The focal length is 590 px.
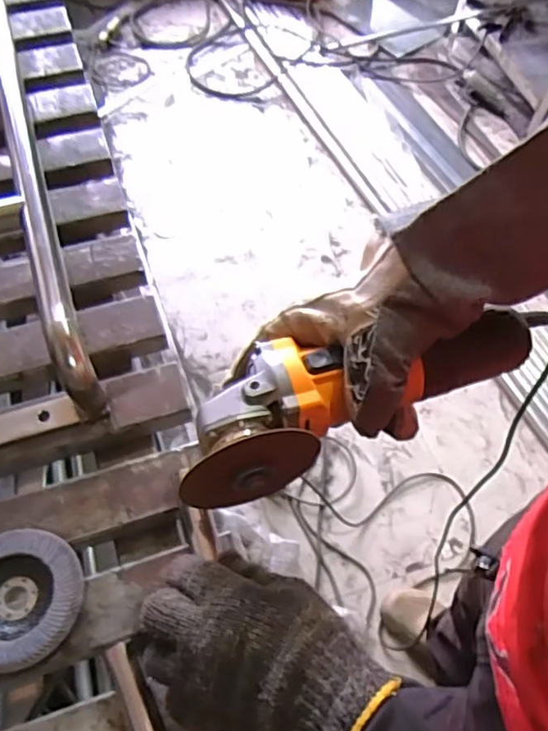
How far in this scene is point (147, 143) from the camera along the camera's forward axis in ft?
5.853

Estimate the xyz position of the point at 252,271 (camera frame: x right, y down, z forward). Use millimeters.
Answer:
(-56, -247, 1573)

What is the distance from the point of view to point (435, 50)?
2.010 m

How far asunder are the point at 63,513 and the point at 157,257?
47.72 inches

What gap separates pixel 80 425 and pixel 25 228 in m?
0.161

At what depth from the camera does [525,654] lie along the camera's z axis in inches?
15.76

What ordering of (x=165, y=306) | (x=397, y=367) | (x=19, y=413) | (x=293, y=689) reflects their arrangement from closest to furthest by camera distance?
(x=293, y=689) → (x=397, y=367) → (x=19, y=413) → (x=165, y=306)

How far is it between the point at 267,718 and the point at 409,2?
2.543 m

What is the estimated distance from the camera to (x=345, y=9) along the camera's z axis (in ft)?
6.916

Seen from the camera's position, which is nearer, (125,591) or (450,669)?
(125,591)

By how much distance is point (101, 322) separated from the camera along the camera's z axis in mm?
518

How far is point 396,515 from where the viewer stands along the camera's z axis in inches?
49.99

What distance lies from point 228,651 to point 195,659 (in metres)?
0.020

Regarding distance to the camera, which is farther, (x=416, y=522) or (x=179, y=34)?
(x=179, y=34)

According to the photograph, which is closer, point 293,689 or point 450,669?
point 293,689

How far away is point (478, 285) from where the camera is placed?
37.0cm

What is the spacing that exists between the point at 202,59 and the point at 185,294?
939 mm

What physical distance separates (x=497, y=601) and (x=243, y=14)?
211.8 centimetres

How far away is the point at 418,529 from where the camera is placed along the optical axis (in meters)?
1.258

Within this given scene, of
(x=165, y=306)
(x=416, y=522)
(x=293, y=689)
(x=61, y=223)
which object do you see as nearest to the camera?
(x=293, y=689)

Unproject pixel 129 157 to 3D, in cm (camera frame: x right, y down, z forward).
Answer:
(-42.4, -60.6, 175.3)

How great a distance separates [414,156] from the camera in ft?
5.853

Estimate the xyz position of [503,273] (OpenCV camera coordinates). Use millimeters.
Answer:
(142, -56, 368)
